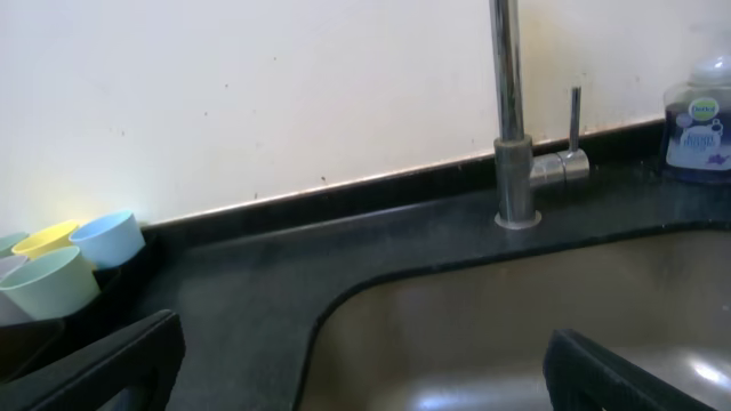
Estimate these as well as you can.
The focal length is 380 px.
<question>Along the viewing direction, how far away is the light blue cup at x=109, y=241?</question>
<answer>46.3 cm</answer>
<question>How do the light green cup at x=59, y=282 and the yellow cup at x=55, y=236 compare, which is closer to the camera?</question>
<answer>the light green cup</answer>
